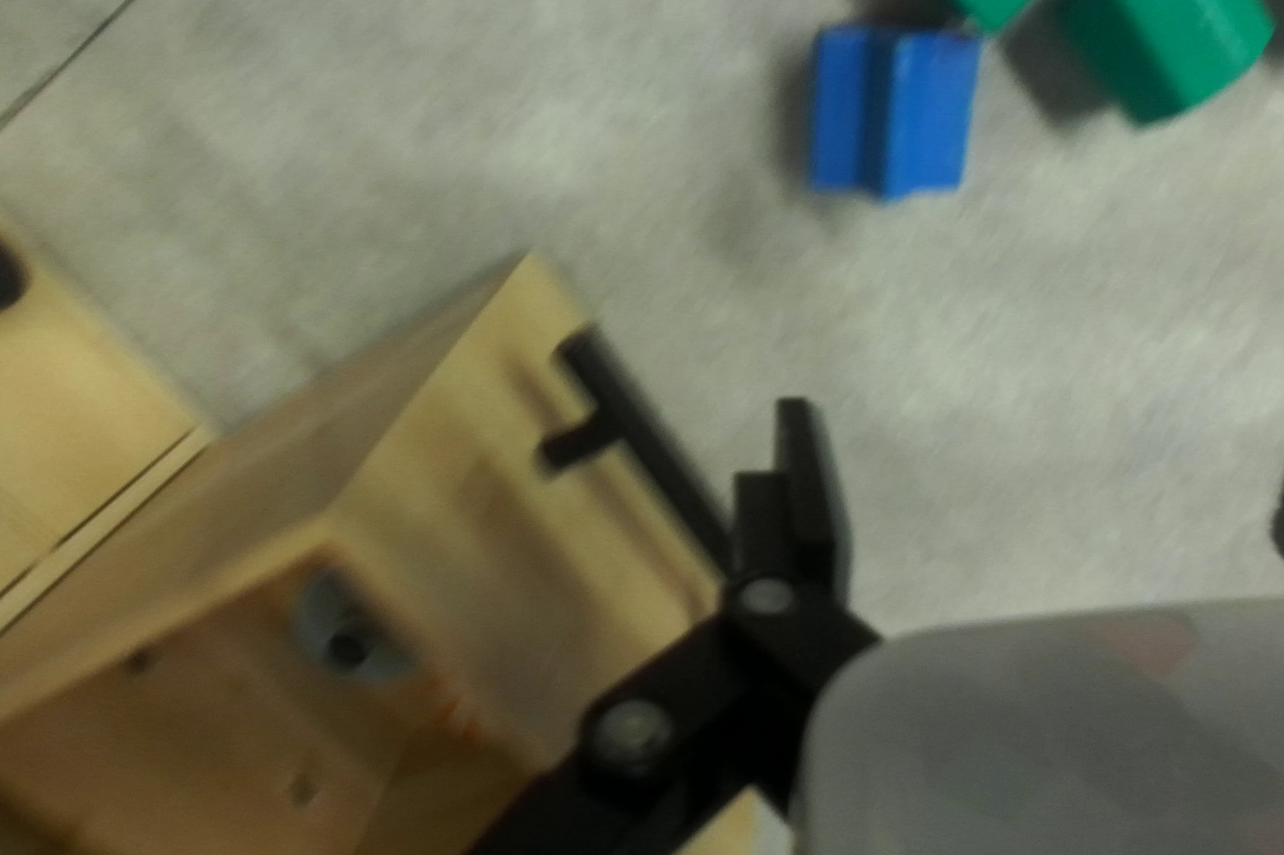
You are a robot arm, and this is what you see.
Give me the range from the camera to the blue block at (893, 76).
Its depth is about 22.9 cm.

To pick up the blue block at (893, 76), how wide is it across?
Looks like 4.3 cm.

